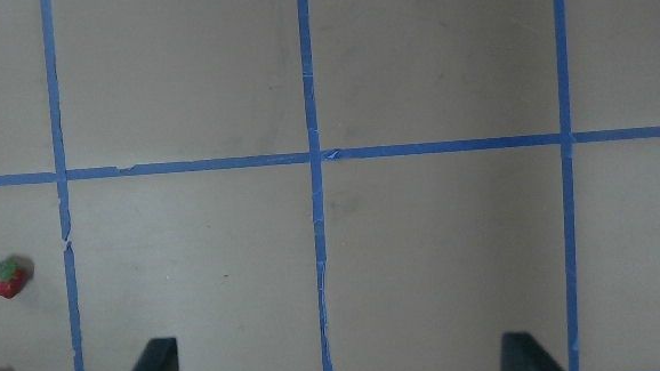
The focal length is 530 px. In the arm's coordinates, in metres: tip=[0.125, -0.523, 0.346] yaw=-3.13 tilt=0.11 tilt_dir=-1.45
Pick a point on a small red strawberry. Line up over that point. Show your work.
Small red strawberry: at (3, 280)
Going straight down, the gripper lands at: (318, 219)
Gap right in the image: about -0.296 m
Gap up in the image: about -0.050 m
Image right, in the arm's axes = (cos(yaw), sin(yaw)) = (cos(-3.13), sin(-3.13)) = (-1.000, -0.012)
Image up, in the arm's axes = (-sin(yaw), cos(yaw)) = (0.012, -1.000)
Move = gap right * image right + gap up * image up = -0.296 * (-1.000, -0.012) + (-0.050) * (0.012, -1.000) = (0.295, 0.054) m
Goal = tip + move = (0.125, -0.523) + (0.295, 0.054) = (0.420, -0.469) m
Distance to move = sqrt(0.295^2 + 0.054^2) = 0.300 m
Lined up to begin with (within 0.02 m)? 0.300 >= 0.02, so no
